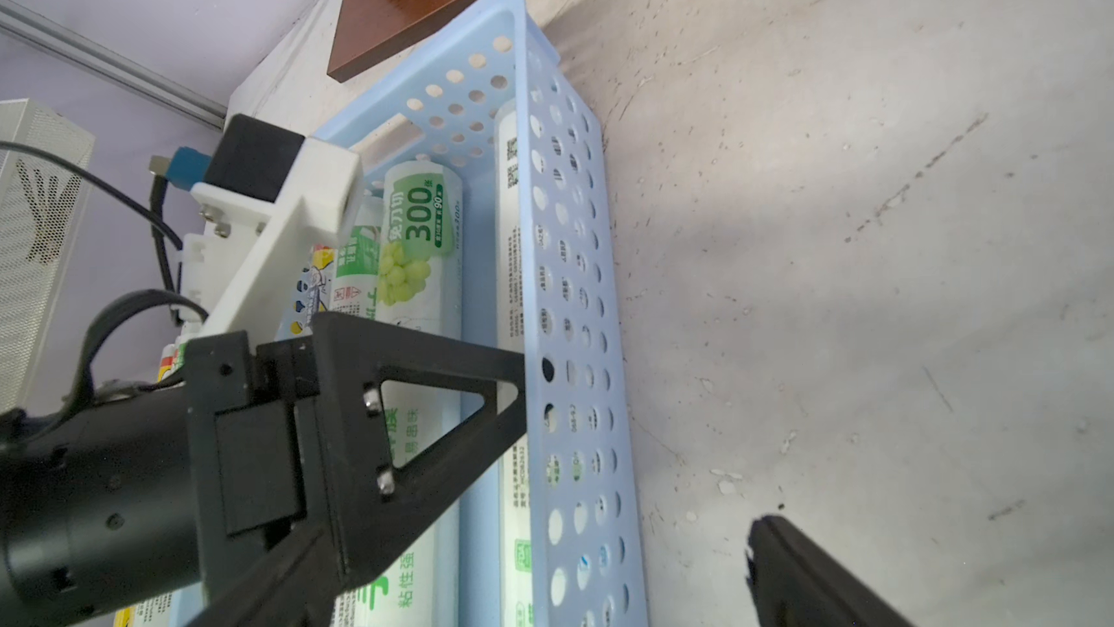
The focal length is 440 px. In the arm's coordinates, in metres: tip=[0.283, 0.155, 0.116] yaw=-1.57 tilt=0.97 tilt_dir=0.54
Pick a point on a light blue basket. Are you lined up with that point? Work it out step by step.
Light blue basket: at (491, 61)
Spot straight below the gripper: (695, 503)
Offset right in the picture ≈ -0.054 m
Offset up in the picture ≈ 0.181 m
Picture right, in the arm's axes = (cos(yaw), sin(yaw)) = (cos(-1.57), sin(-1.57)) = (0.001, -1.000)
Picture up, in the arm's axes = (-sin(yaw), cos(yaw)) = (1.000, 0.001)
Move = offset right × picture right + offset up × picture up = -0.054 × (0.001, -1.000) + 0.181 × (1.000, 0.001) = (0.181, 0.054) m
Goal = tip + move = (0.283, 0.155) + (0.181, 0.054) = (0.464, 0.209) m
Length of the move = √(0.181² + 0.054²) = 0.189 m
Lined up (within 0.02 m)? 0.189 ≥ 0.02, so no
